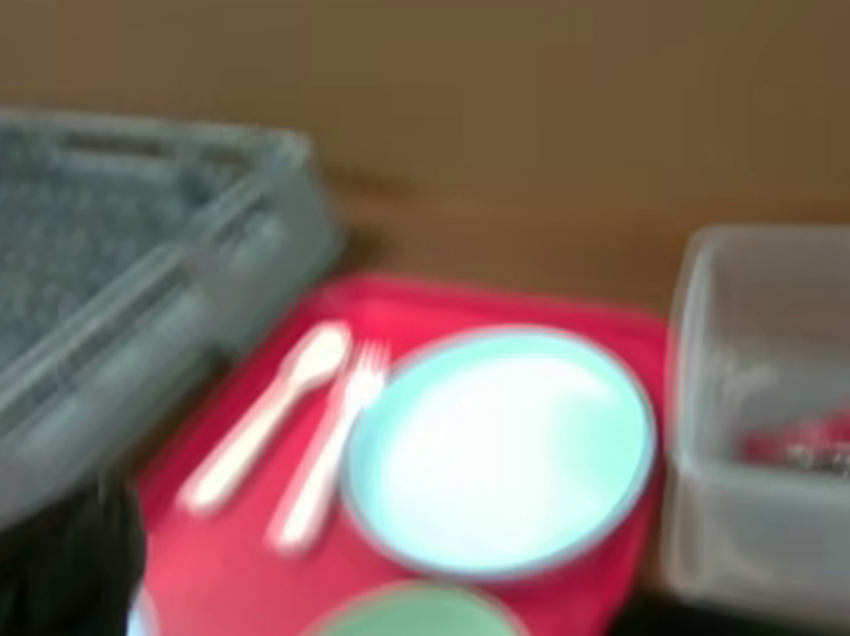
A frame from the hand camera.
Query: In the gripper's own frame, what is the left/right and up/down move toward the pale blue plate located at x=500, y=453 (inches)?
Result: 0.9 to the left and 10.4 down
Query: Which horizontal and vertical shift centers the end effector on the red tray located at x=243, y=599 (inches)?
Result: 6.2 to the left and 11.8 down
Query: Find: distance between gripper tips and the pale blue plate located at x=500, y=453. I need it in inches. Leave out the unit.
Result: 16.3
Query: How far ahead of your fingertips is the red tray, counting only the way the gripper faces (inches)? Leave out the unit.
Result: 9.4
